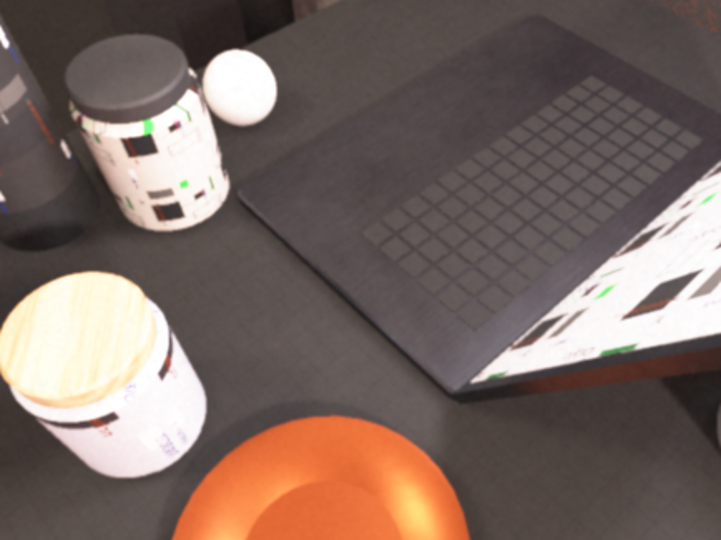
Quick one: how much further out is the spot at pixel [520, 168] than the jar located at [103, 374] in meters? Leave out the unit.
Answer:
0.195
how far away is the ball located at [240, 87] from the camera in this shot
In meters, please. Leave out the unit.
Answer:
0.513
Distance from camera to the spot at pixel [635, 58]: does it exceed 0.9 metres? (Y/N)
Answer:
N
